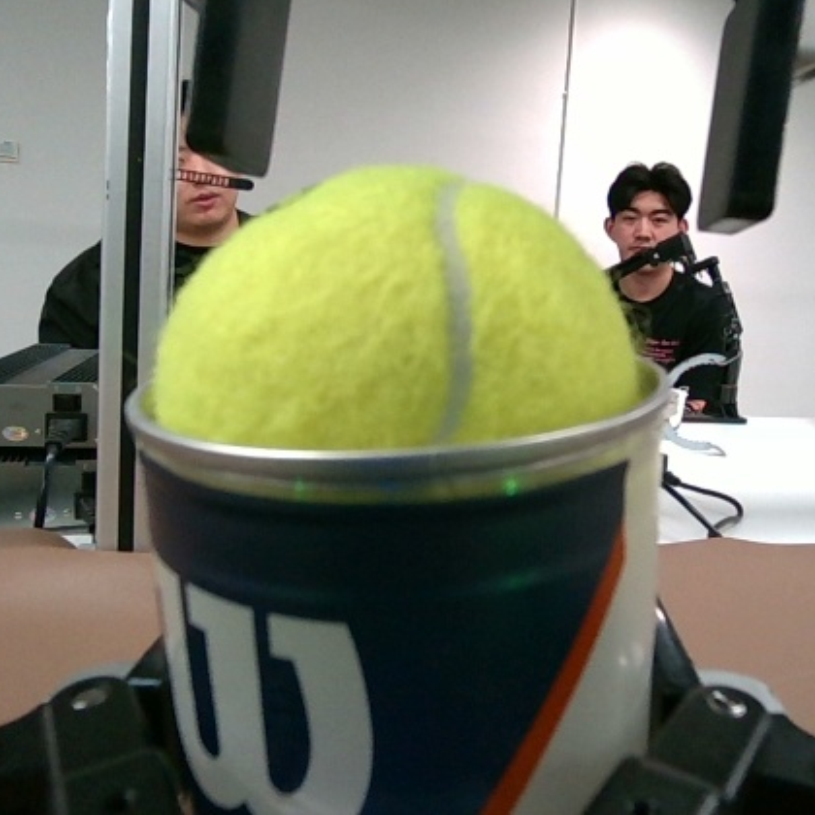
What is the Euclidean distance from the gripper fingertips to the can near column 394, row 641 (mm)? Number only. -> 90
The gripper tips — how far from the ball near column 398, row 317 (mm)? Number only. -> 106
